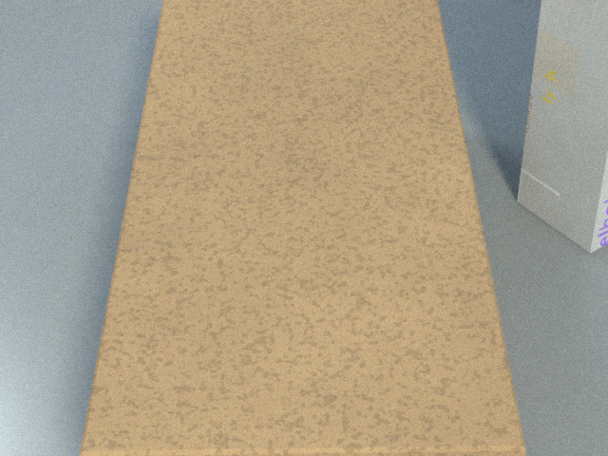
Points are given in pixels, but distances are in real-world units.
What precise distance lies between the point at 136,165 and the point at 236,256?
0.165ft

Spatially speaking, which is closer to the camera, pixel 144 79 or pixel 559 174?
pixel 559 174

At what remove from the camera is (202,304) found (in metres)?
0.292

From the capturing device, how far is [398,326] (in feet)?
0.936

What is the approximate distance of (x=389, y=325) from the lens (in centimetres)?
28.5

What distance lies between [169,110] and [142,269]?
0.241 ft

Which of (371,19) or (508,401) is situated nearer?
(508,401)

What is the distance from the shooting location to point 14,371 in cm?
36.5

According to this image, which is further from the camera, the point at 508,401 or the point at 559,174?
the point at 559,174

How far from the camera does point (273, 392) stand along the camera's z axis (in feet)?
0.882

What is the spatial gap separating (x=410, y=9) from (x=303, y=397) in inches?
7.20

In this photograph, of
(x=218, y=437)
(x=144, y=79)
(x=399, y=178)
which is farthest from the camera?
(x=144, y=79)

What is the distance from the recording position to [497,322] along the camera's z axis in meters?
0.286

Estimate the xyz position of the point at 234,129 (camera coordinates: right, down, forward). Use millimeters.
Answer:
(-20, -29, 352)

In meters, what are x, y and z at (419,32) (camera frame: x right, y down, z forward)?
(0.038, -0.064, 0.395)

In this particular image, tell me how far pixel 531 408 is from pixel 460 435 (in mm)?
98

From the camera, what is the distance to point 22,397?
356 mm

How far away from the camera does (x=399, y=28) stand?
0.398 metres

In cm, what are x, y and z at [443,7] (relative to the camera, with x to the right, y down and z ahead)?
(6.3, -10.0, 54.3)

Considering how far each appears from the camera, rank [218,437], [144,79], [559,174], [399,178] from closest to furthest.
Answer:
[218,437] → [399,178] → [559,174] → [144,79]

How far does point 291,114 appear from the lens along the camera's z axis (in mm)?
358

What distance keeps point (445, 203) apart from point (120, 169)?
16.4 centimetres

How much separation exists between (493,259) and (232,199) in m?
0.115
